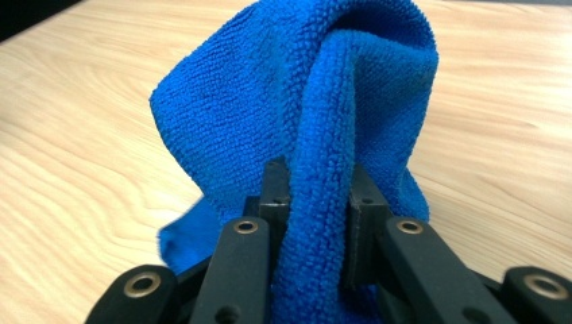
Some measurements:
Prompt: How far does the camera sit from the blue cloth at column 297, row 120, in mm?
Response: 88 mm

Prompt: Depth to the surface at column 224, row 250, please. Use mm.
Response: 62 mm

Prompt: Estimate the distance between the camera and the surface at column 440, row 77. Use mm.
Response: 241 mm

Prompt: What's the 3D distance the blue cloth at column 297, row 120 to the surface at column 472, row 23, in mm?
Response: 295 mm

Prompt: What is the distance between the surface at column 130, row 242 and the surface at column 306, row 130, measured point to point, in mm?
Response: 159 mm

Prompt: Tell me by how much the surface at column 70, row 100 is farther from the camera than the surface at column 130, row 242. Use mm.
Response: 123 mm

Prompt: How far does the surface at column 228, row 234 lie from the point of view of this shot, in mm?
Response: 68 mm

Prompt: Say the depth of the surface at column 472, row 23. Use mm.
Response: 286 mm

